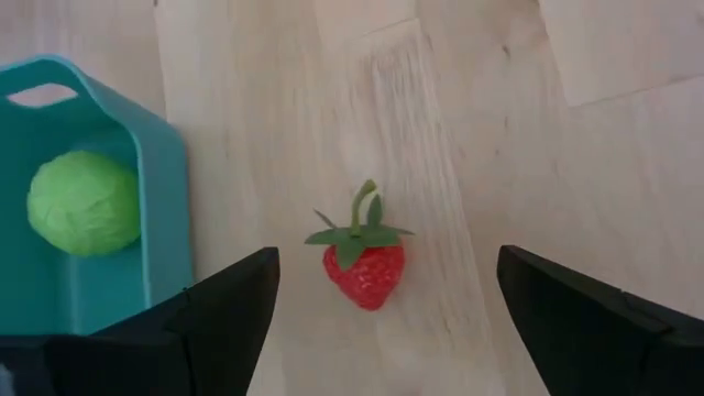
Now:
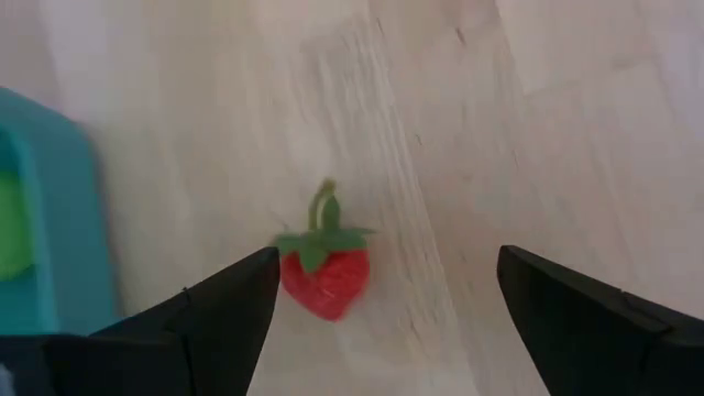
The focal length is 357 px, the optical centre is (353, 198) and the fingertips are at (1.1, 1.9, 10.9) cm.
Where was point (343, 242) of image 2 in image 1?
[380, 239]
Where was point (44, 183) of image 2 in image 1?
[151, 175]
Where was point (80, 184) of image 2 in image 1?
[175, 178]
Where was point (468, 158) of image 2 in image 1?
[508, 168]
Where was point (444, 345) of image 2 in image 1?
[474, 344]
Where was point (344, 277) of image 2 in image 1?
[381, 271]
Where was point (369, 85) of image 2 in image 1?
[417, 99]
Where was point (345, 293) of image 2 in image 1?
[382, 286]
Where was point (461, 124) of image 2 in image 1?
[503, 137]
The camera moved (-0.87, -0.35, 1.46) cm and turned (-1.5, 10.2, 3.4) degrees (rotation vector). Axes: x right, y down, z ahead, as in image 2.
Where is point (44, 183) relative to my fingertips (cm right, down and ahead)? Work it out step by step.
Same point in image 1: (151, 175)
Lens distortion: small
Corrected for the turn = (151, 175) rotated by (1.5, -10.2, -3.4) degrees = (55, 178)
Parallax in x = 55 - 44 = 11 px
Pixels from centre = 55 - 353 = -298 px
Depth = (focal length × move right - pixels from centre × move ahead) / parallax = (357 × (-0.87) - (-298) × 1.46) / 11 = (-310.59 - (-435.08)) / 11 = 124.49 / 11 = 11.3 cm
Right of the camera = (x - centre x) × depth / focal length = (44 - 353) × 11.3 / 357 = -9.8 cm
Down from the camera = (y - centre y) × depth / focal length = (183 - 198) × 11.3 / 357 = -0.5 cm
From the fingertips = (right, down, depth) - fingertips = (-9.8, -0.5, 11.3) - (1.1, 1.9, 10.9) = (-10.9, -2.4, 0.4) cm
Between the fingers? no
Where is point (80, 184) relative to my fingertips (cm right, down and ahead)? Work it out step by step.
Same point in image 1: (175, 178)
Lens distortion: small
Corrected for the turn = (175, 178) rotated by (1.5, -10.2, -3.4) degrees = (85, 180)
Parallax in x = 85 - 80 = 5 px, too small to triangulate
Depth ≈ 13.4 cm
Right of the camera ≈ -10.4 cm
Down from the camera ≈ -0.6 cm
From the fingertips = (right, down, depth) - fingertips = (-10.4, -0.6, 13.4) - (1.1, 1.9, 10.9) = (-11.5, -2.5, 2.5) cm
Between the fingers? no
